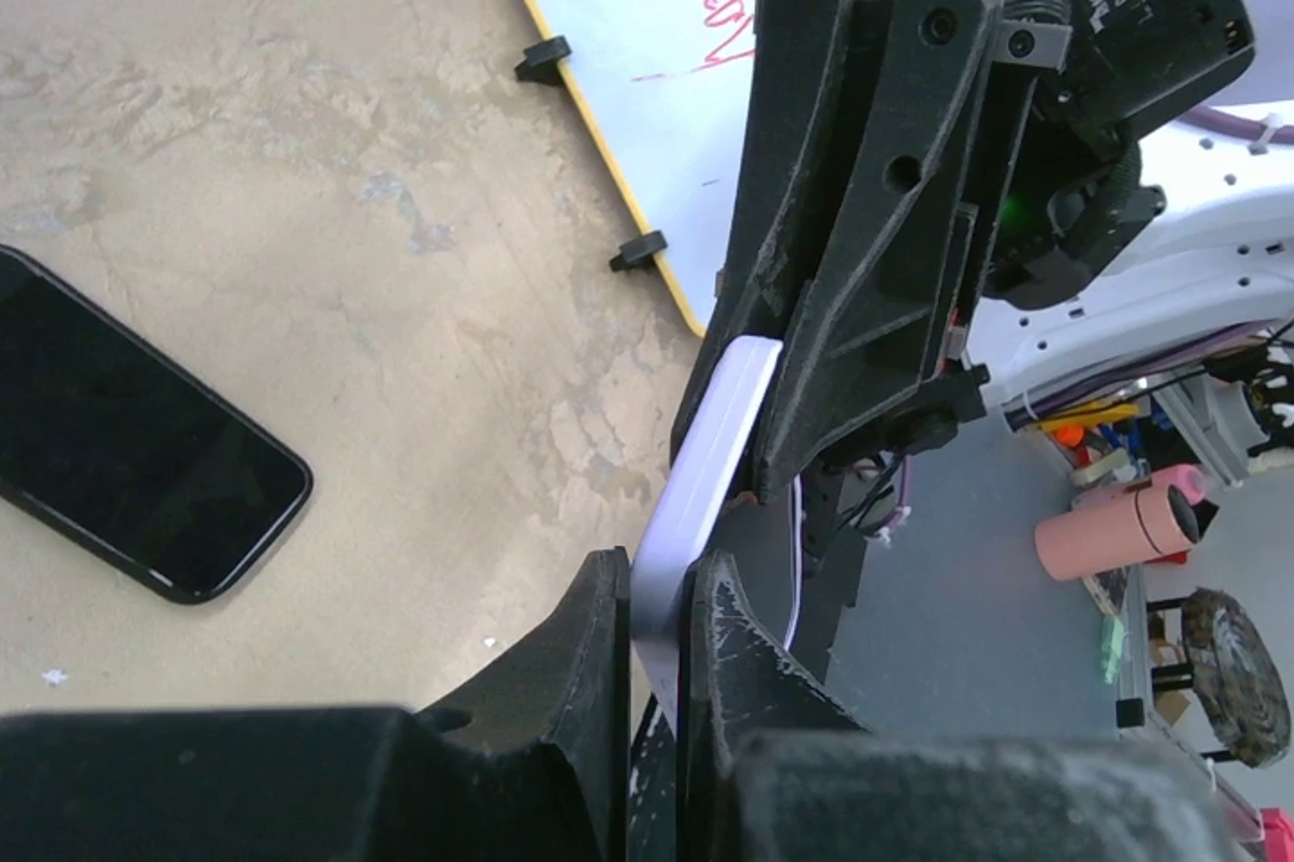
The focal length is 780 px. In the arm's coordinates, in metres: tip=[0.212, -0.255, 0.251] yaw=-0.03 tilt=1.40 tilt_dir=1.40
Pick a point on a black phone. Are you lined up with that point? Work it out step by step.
Black phone: pixel (78, 422)
Where the gripper would land if lowered vertically: (308, 728)
Error right in the image ~ -0.110 m
Error up in the image ~ 0.096 m
Image right, in the arm's axes = (cos(yaw), sin(yaw)) = (cos(-0.03), sin(-0.03)) = (1.000, -0.030)
Image up, in the arm's axes = (-sin(yaw), cos(yaw)) = (0.030, 1.000)
Move = error right * image right + error up * image up = -0.110 * (1.000, -0.030) + 0.096 * (0.030, 1.000) = (-0.107, 0.099) m
Goal = tip + move = (0.212, -0.255) + (-0.107, 0.099) = (0.105, -0.156) m
Length of the move = sqrt((-0.107)**2 + 0.099**2) = 0.146 m
Lined up (within 0.02 m)? 0.146 >= 0.02, so no
